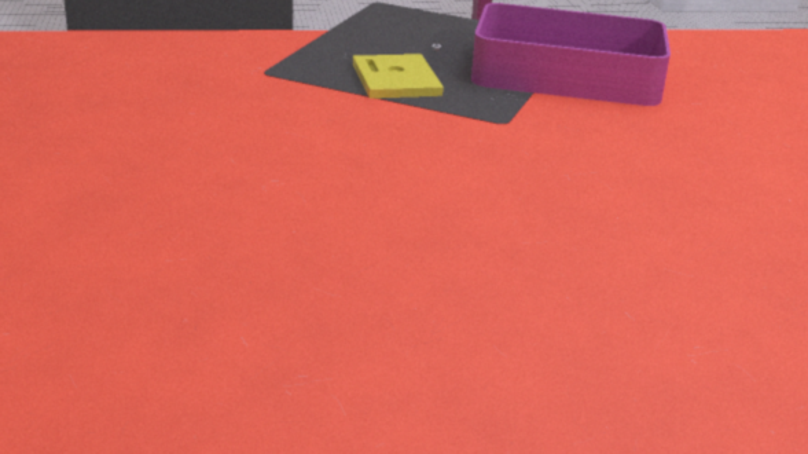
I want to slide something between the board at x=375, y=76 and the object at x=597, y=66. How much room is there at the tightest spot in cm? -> 4.3 cm
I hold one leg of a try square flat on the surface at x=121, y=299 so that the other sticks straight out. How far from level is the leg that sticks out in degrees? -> 90°
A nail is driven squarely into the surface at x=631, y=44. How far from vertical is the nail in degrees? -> 90°
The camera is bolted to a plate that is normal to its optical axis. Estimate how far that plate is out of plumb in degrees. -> 30°
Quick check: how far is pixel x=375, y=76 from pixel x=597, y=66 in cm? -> 23.2 cm
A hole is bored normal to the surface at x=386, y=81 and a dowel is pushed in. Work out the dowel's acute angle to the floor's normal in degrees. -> 1°
